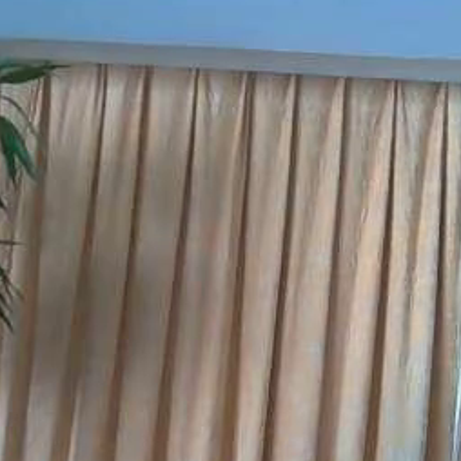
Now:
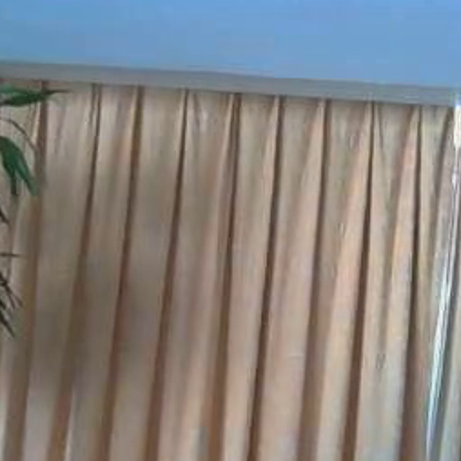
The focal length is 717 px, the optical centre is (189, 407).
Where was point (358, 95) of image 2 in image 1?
[380, 72]
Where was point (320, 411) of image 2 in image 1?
[339, 409]
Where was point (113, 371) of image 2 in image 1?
[119, 367]
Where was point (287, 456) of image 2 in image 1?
[304, 458]
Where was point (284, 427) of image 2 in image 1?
[300, 427]
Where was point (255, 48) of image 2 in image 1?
[269, 19]
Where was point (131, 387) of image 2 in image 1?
[138, 384]
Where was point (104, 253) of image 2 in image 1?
[110, 242]
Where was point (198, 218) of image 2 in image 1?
[209, 205]
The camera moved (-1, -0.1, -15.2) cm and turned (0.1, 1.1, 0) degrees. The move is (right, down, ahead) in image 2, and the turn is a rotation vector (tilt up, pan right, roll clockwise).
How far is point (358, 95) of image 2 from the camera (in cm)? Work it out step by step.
In image 1: (380, 72)
Lens distortion: small
With the camera's turn undone = (380, 72) rotated by (-0.1, -1.1, 0) degrees = (365, 75)
Shift in y = 75 - 95 = -20 px
Pixels from centre = 75 - 407 = -332 px
Depth = (focal length · move down - pixels from centre · move ahead) / shift = (717 · (-0.1) - (-332) · (-15.2)) / (-20) = (-71.7 - 5046.4) / (-20) = -5118.1 / (-20) = 255.9 cm
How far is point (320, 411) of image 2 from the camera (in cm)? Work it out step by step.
In image 1: (339, 409)
Lens distortion: small
With the camera's turn undone = (339, 409) rotated by (-0.1, -1.1, 0) degrees = (325, 410)
Shift in x = 325 - 320 = 5 px, too small to triangulate
Depth by eye ≈ 258.1 cm
